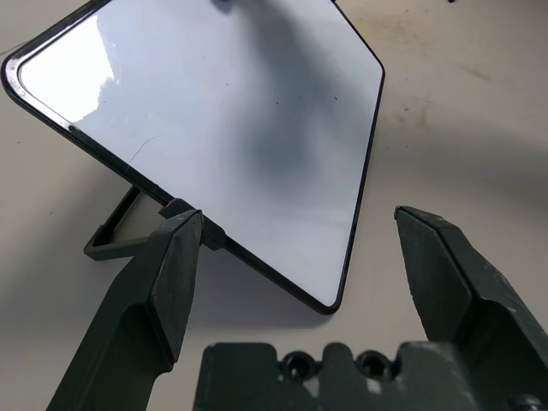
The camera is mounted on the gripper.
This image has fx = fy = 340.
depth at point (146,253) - 0.09 meters
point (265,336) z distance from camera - 0.19 meters
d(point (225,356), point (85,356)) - 0.03 meters
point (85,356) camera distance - 0.06 meters
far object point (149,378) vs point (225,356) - point (149,378)
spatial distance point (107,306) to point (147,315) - 0.01 meters
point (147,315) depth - 0.07 meters
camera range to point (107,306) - 0.07 meters
